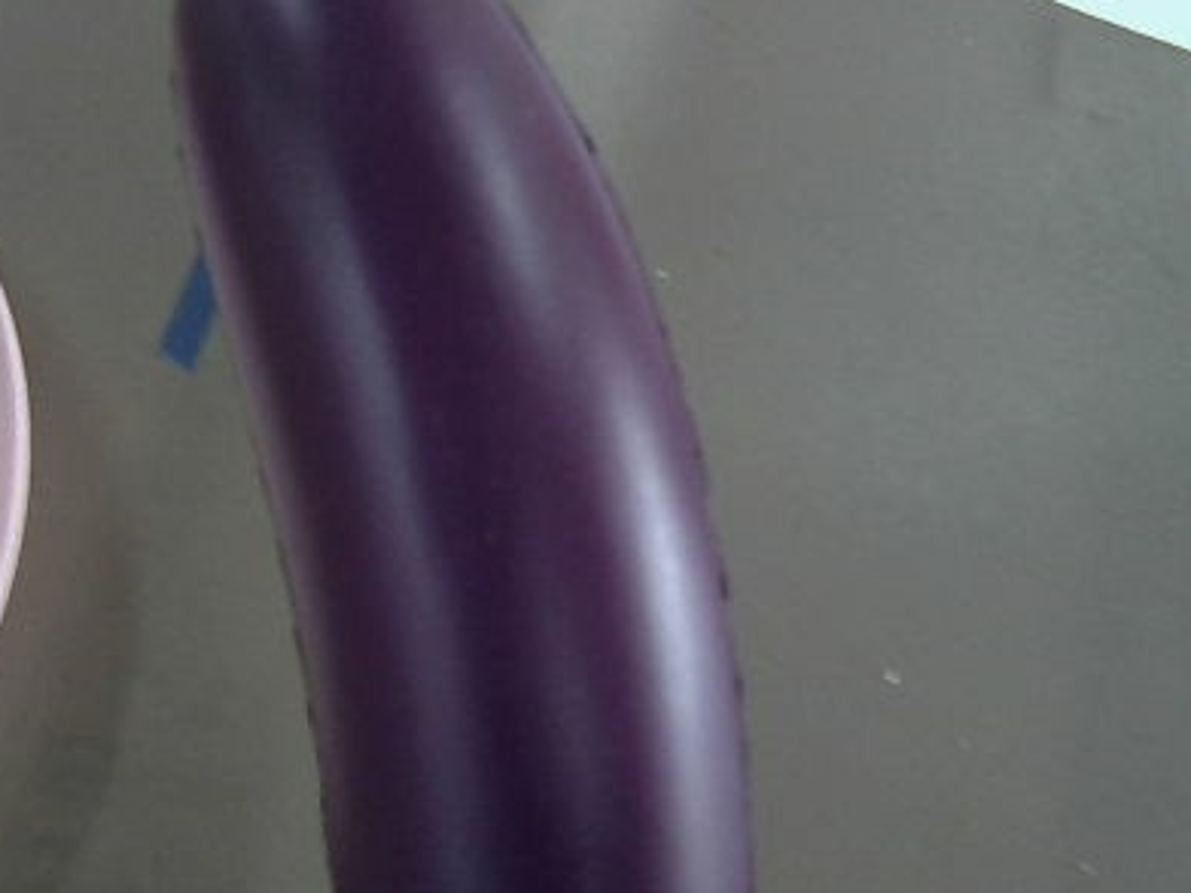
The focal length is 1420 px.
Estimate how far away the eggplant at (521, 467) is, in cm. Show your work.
Physical size ≈ 3.1 cm
Opposite edges: (274, 517), (692, 434)
Size in the image = √((692 - 274)² + (517 - 434)²) = 426 px
Distance from the camera = focal length × physical size / size in the image = 1420 × 3.1 / 426 = 10.3 cm
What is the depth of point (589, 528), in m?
0.094
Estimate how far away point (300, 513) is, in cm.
10.1
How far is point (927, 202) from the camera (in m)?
0.380
